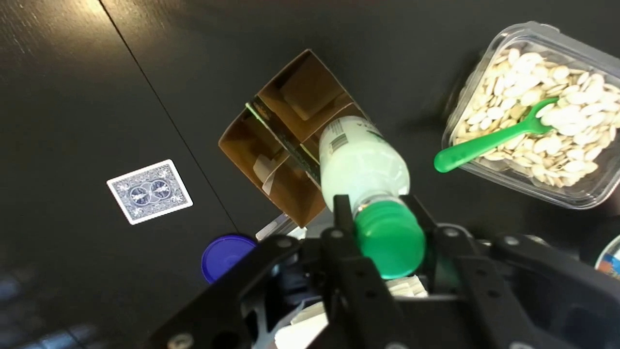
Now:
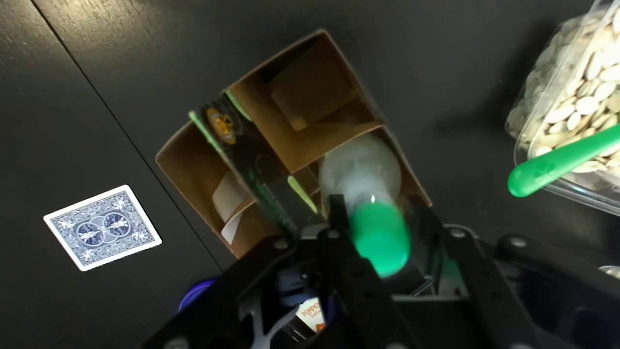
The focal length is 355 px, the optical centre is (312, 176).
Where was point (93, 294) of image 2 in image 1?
[137, 243]
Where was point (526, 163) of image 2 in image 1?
[447, 149]
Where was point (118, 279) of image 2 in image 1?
[158, 232]
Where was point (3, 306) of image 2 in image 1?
[68, 250]
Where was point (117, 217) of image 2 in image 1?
[161, 183]
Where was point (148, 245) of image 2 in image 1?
[182, 206]
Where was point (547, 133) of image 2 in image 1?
[468, 131]
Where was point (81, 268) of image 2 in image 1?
[131, 222]
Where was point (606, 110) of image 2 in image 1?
[509, 117]
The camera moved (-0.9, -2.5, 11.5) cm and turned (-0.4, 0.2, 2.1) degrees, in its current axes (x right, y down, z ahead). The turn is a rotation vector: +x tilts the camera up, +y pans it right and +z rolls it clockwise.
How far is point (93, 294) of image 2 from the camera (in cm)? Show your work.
Match in image 1: (137, 243)
Lens distortion: small
Without the rotation = (137, 243) rotated by (0.4, -0.2, -2.1) degrees = (138, 247)
Disparity in y = 247 - 294 = -47 px
Pixels from centre = 247 - 176 = 71 px
Depth = (focal length * move down - pixels from centre * move ahead) / disparity = (355 * (-2.5) - 71 * 11.5) / (-47) = (-887.5 - 816.5) / (-47) = -1704 / (-47) = 36.3 cm
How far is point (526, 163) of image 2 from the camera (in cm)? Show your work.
Match in image 1: (447, 149)
Lens distortion: small
Without the rotation = (447, 149) rotated by (0.4, -0.2, -2.1) degrees = (445, 142)
Disparity in x = 445 - 526 = -81 px
Pixels from centre = 445 - 312 = 133 px
Depth = (focal length * move right - pixels from centre * move ahead) / disparity = (355 * (-0.9) - 133 * 11.5) / (-81) = (-319.5 - 1529.5) / (-81) = -1849 / (-81) = 22.8 cm
